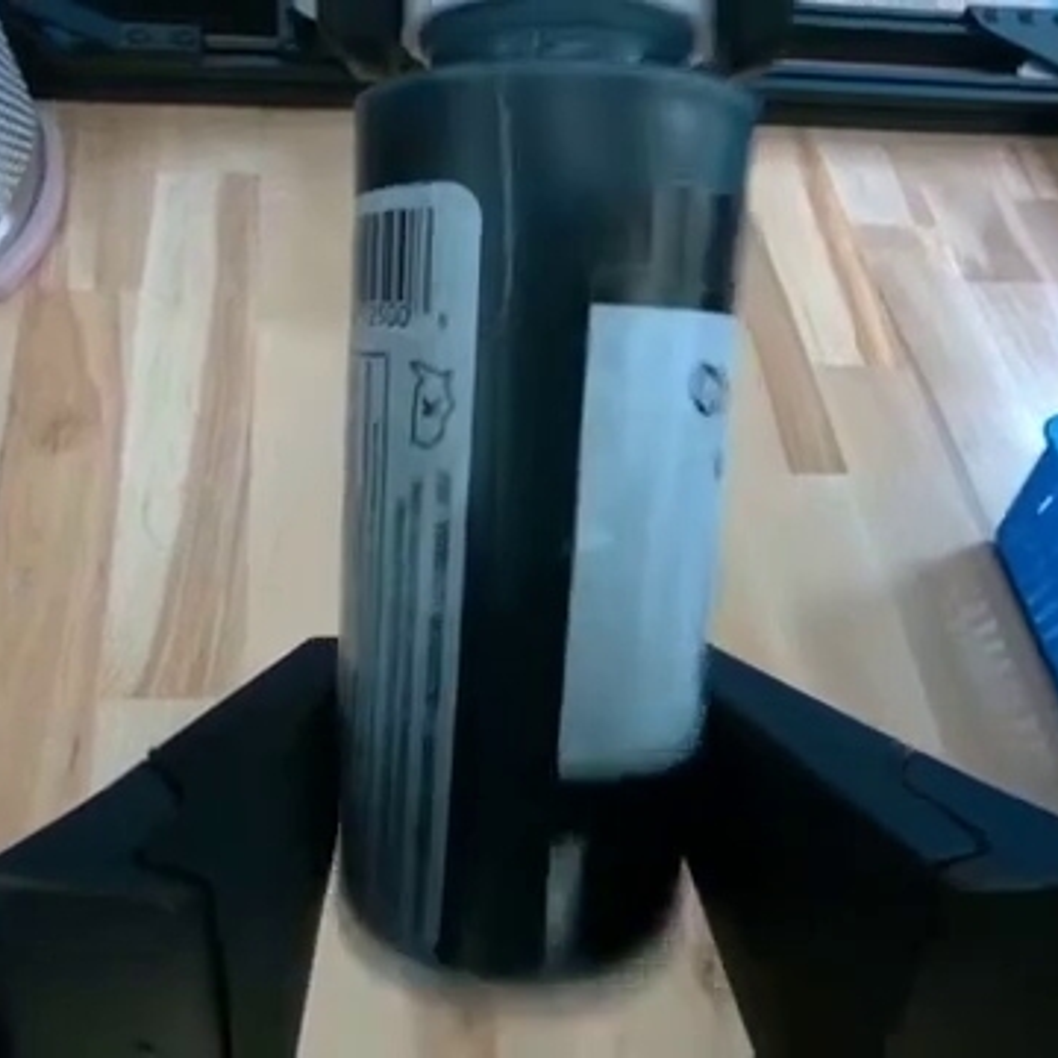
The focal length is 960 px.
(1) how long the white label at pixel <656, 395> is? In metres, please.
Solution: 0.038
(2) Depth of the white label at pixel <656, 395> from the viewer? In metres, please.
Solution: 0.076
